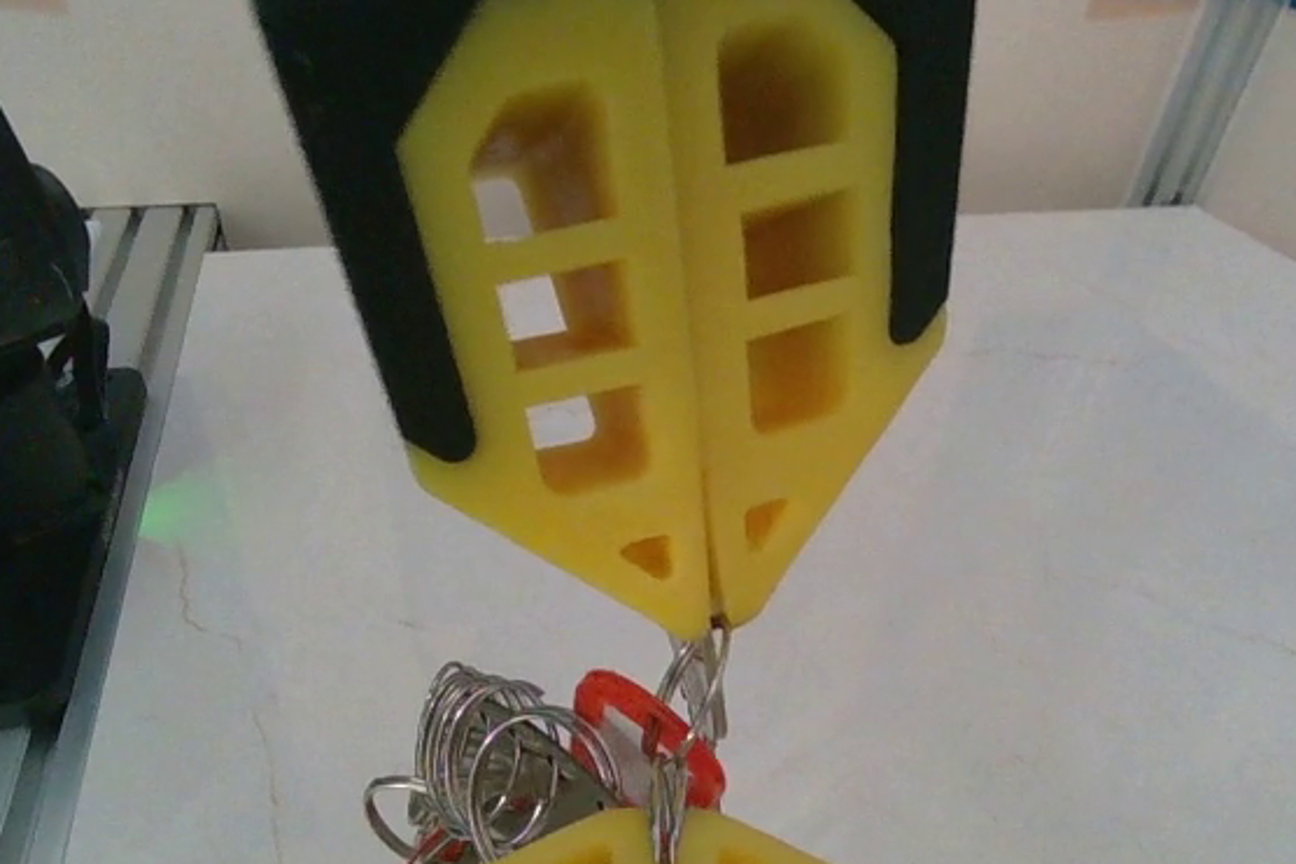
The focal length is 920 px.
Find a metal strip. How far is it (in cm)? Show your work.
Pixel: (1196, 138)
Edge pixels: (1178, 73), (1237, 102)
Span in the image = √((1237 − 1178)² + (102 − 73)²) = 66 px
Actual span ≈ 4.9 cm
Distance from the camera = focal length × actual span / span in the image = 920 × 4.9 / 66 = 68.3 cm
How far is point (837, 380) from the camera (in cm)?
8.5
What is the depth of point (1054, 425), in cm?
44.3
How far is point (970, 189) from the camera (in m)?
0.714
